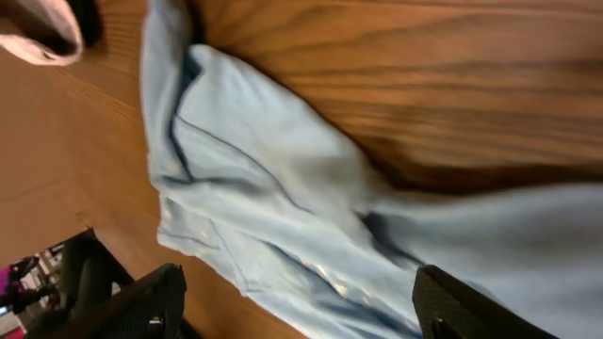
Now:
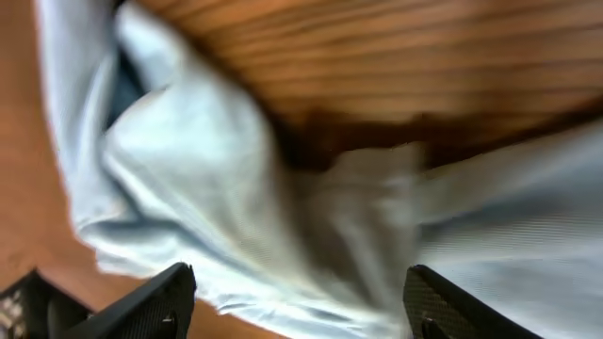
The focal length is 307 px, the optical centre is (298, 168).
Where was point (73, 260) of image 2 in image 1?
[127, 228]
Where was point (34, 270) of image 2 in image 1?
[91, 228]
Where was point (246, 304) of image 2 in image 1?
[263, 291]
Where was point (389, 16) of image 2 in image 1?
[392, 120]
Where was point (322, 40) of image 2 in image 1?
[351, 122]
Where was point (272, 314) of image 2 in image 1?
[282, 302]
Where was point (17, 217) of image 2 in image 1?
[93, 183]
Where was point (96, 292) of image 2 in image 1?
[138, 259]
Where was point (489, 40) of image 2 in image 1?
[447, 149]
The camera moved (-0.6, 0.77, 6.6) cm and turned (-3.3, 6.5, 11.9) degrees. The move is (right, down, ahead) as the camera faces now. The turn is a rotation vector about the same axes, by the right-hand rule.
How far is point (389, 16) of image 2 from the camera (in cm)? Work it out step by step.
In image 1: (392, 120)
Lens distortion: small
With the camera's turn undone = (392, 120) rotated by (3.3, -6.5, -11.9) degrees = (343, 89)
Shift in y = 89 - 16 = 73 px
Pixels from centre = 89 - 168 = -79 px
Depth = (focal length × move down - pixels from centre × move ahead) / shift = (307 × 0.77 - (-79) × 6.6) / 73 = (236.39 - (-521.4)) / 73 = 757.79 / 73 = 10.4 cm
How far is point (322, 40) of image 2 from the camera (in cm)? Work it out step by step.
In image 1: (351, 122)
Lens distortion: small
With the camera's turn undone = (351, 122) rotated by (3.3, -6.5, -11.9) degrees = (304, 98)
Shift in y = 98 - 40 = 58 px
Pixels from centre = 98 - 168 = -70 px
Depth = (focal length × move down - pixels from centre × move ahead) / shift = (307 × 0.77 - (-70) × 6.6) / 58 = (236.39 - (-462)) / 58 = 698.39 / 58 = 12.0 cm
